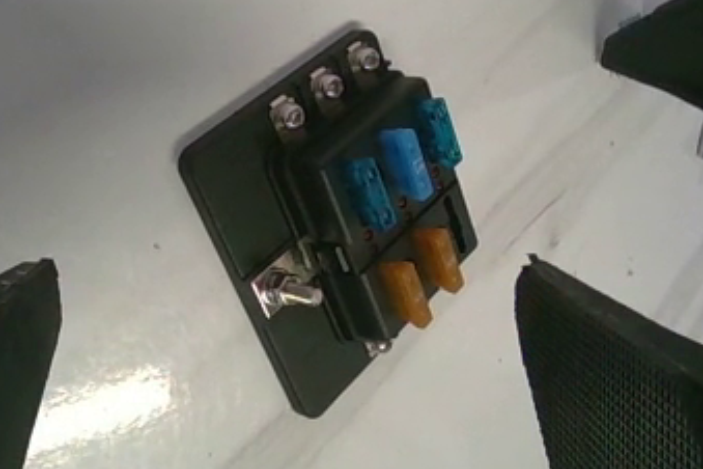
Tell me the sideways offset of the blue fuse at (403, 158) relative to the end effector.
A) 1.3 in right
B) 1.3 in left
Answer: A
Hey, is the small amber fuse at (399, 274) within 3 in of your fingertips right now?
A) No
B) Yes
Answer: B
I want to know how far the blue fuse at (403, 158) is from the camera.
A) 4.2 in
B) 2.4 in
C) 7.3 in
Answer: C
